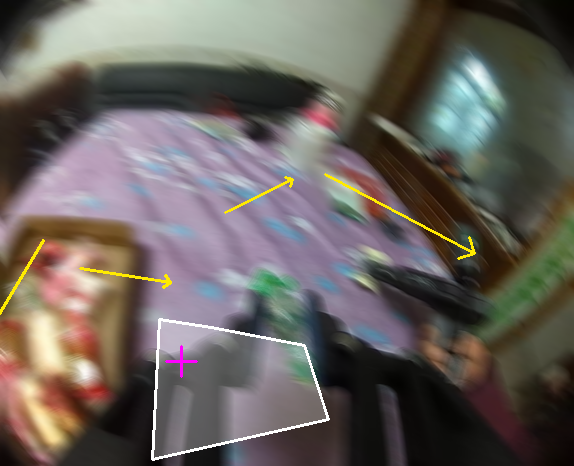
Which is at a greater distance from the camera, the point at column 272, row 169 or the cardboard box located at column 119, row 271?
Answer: point at column 272, row 169
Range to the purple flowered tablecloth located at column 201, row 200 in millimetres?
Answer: 310
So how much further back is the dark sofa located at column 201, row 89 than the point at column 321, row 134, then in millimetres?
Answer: 631
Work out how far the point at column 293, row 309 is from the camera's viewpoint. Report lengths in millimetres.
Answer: 119
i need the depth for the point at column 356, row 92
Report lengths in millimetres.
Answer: 1508
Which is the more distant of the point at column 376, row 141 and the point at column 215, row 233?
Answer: point at column 376, row 141
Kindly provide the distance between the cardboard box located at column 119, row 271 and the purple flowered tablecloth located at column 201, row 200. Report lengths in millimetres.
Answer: 162
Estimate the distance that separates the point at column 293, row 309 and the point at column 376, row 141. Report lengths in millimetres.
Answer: 1528
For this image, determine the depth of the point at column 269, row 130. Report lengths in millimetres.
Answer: 526
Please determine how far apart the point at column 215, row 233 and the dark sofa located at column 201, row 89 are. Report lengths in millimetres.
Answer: 1290
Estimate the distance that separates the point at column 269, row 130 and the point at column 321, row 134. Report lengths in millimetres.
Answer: 166
